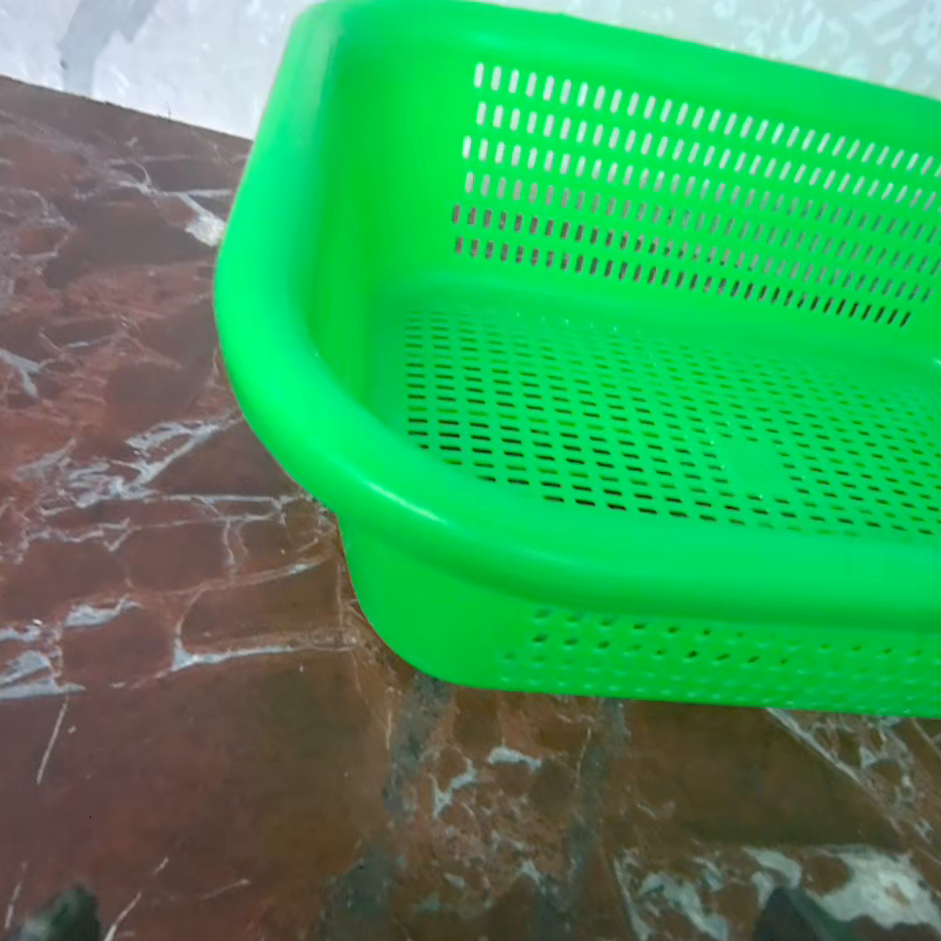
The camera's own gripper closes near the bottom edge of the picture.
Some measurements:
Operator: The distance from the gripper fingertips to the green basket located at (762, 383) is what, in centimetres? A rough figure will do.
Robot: approx. 29 centimetres
